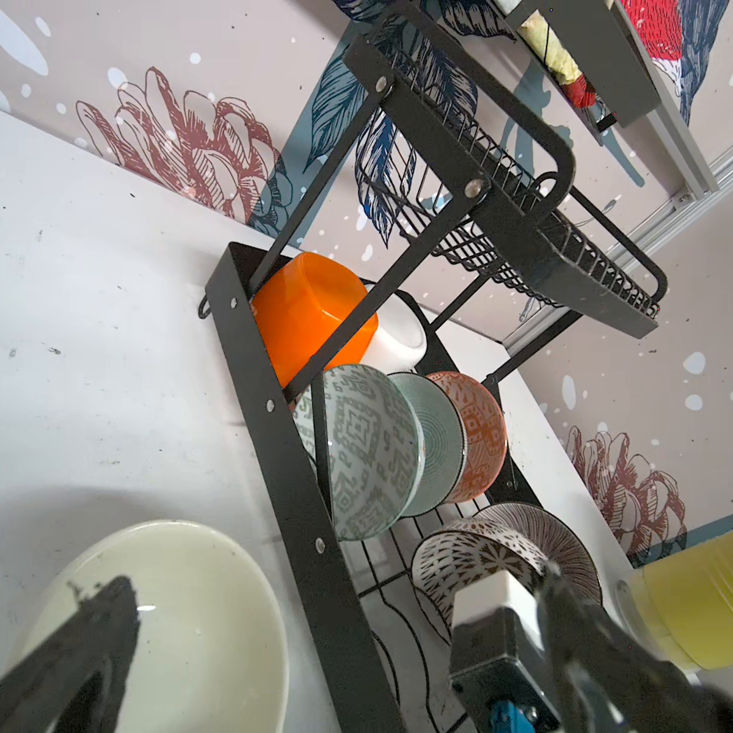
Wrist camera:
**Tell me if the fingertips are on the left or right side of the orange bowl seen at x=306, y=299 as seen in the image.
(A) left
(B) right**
(B)

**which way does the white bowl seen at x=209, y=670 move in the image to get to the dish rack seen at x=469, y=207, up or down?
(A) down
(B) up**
(B)

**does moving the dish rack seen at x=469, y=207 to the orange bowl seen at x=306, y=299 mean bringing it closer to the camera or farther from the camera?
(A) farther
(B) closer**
(A)

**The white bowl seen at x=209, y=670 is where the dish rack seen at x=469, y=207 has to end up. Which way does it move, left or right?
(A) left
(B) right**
(A)

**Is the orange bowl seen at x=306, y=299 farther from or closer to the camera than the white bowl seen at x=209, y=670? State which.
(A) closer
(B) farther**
(B)

